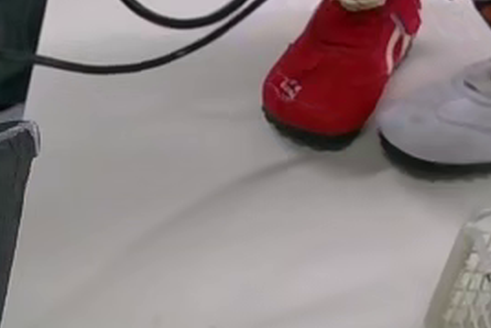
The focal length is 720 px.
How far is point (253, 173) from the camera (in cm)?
41.9
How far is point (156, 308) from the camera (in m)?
0.348
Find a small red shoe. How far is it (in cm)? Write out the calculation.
Location: (325, 87)
Opposite edges: (311, 23), (391, 75)
Size in pixels = sqrt((391 - 311)^2 + (75 - 23)^2) = 95 px
Actual size: about 6.0 cm
Distance = focal length * actual size / size in pixels = 720 * 6.0 / 95 = 45.5 cm
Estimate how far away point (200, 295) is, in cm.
35.3
